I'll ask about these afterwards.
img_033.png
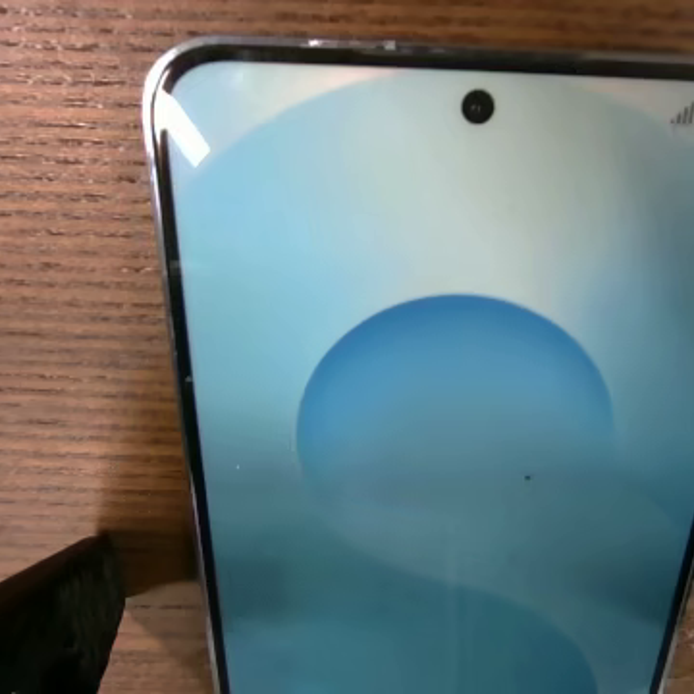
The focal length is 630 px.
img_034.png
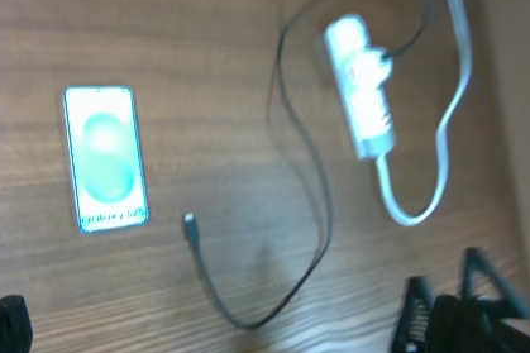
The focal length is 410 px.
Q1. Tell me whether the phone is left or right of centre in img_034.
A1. left

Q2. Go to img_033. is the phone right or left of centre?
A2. right

